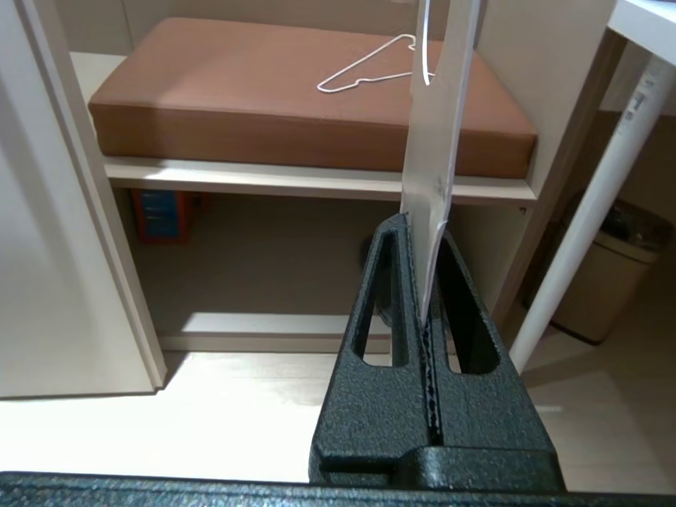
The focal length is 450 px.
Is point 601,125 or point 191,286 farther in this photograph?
point 191,286

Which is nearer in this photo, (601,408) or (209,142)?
(209,142)

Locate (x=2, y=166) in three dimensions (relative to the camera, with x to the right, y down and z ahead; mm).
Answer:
(-401, -104, 568)

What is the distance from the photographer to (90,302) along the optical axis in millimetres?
720

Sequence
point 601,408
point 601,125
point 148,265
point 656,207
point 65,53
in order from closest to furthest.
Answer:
point 65,53
point 601,125
point 601,408
point 148,265
point 656,207

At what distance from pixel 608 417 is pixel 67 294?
39.94 inches

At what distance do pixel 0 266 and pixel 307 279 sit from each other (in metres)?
0.56

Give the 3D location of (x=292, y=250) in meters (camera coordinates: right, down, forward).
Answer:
(-0.109, -0.008, 1.117)

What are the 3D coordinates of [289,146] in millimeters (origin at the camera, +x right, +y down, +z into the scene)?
(-75, -167, 718)

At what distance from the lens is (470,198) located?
0.72m

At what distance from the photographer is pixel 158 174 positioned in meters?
0.70

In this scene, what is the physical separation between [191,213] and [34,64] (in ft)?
2.16

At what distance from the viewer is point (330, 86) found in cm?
76.2

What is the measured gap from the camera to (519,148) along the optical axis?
72.4cm

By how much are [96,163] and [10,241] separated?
169mm

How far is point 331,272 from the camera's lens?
107.4 cm

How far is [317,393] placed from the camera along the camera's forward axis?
0.91 meters

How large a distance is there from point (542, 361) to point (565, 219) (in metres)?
0.32

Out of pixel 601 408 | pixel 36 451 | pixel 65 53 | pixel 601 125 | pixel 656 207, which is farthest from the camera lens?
pixel 656 207

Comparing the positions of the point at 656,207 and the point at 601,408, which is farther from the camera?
the point at 656,207

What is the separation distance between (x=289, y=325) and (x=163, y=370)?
0.25 metres

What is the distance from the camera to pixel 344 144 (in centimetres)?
71.9

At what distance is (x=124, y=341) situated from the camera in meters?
0.78
